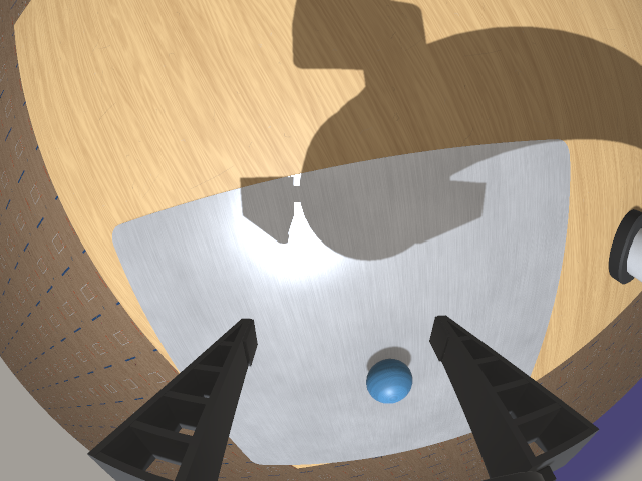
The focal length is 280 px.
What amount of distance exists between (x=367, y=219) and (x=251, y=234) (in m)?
0.079

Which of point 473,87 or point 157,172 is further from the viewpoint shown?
point 157,172

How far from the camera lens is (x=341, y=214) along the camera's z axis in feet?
0.583

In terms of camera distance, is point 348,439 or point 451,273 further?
point 348,439

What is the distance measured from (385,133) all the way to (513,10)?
6.20 inches

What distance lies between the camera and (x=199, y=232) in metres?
0.182

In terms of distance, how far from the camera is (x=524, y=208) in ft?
0.572

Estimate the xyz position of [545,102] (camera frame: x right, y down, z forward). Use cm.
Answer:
(17.5, -10.8, 14.5)

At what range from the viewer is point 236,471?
5.472 ft

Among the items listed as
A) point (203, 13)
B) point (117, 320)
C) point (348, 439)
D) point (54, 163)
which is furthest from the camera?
point (117, 320)

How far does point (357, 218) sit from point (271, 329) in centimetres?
11.1

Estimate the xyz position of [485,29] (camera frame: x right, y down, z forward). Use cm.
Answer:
(11.6, -15.0, 12.9)

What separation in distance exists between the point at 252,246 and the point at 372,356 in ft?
0.453

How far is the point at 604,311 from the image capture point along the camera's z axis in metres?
0.219

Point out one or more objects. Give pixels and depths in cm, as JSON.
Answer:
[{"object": "ball", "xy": [389, 381], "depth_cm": 19.0}]

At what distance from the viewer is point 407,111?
15.5 cm

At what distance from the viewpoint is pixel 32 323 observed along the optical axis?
1.178 m

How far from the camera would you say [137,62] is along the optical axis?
5.42 inches
